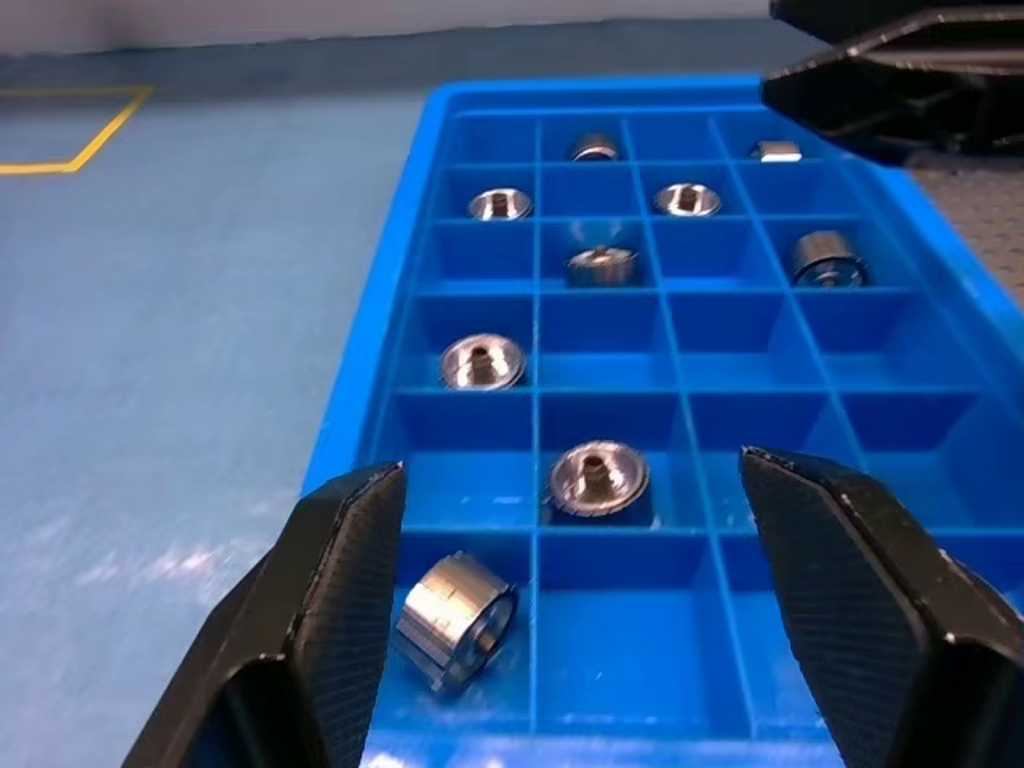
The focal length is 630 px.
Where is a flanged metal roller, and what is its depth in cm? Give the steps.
Pixel: (599, 480)
Edges: (549, 483), (648, 483)
Size in the image = 648 - 549 = 99 px
Actual size ~ 3.2 cm
Depth = focal length * actual size / size in the image = 630 * 3.2 / 99 = 20.4 cm
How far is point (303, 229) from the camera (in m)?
0.37
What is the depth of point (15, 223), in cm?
38.0
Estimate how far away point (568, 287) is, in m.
0.29
